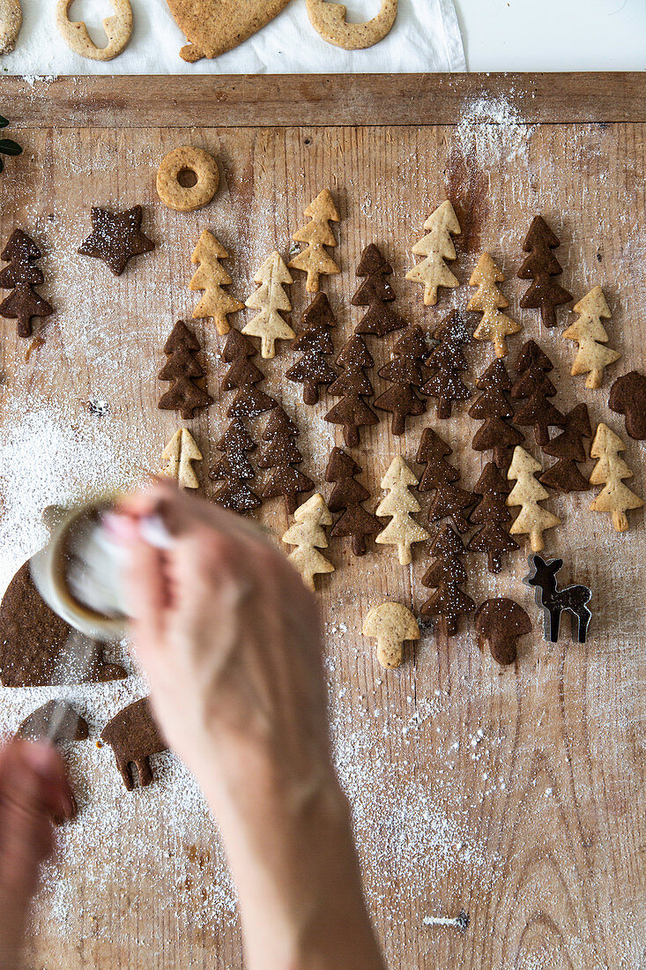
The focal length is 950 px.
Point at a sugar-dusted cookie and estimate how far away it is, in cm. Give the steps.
Position in the image: (315, 349)
Opposite edges: (308, 404), (320, 293)
Span in the image = √((320 − 308)² + (404 − 293)²) = 112 px
Actual span ≈ 5.9 cm
Distance from the camera = focal length × actual span / span in the image = 950 × 5.9 / 112 = 50.0 cm
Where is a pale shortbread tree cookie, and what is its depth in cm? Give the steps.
Position in the image: (612, 478)
Opposite edges: (601, 422), (622, 532)
Span in the image = √((622 − 601)² + (532 − 422)²) = 112 px
Actual span ≈ 6.0 cm
Distance from the camera = focal length × actual span / span in the image = 950 × 6.0 / 112 = 50.9 cm
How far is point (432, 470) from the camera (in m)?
0.506
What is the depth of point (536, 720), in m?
0.511
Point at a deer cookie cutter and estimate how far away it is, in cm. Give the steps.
Position in the image: (559, 599)
Opposite edges: (532, 555), (584, 642)
Span in the image = √((584 − 532)² + (642 − 555)²) = 101 px
Actual span ≈ 5.3 cm
Distance from the camera = focal length × actual span / span in the image = 950 × 5.3 / 101 = 49.9 cm
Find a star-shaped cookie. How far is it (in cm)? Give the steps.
Position in the image: (116, 238)
Opposite edges: (80, 254), (141, 224)
Span in the image = √((141 − 80)² + (254 − 224)²) = 68 px
Actual span ≈ 3.6 cm
Distance from the camera = focal length × actual span / span in the image = 950 × 3.6 / 68 = 50.3 cm
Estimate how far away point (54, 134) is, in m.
0.511
